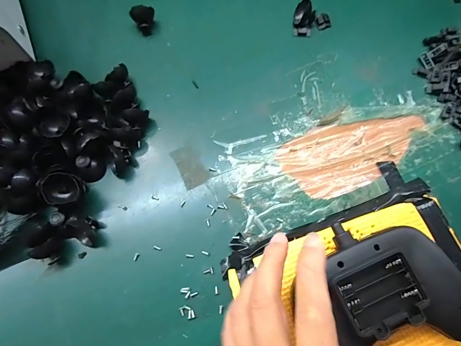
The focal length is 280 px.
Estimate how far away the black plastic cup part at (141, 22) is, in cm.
31.9
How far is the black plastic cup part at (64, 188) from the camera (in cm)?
24.1
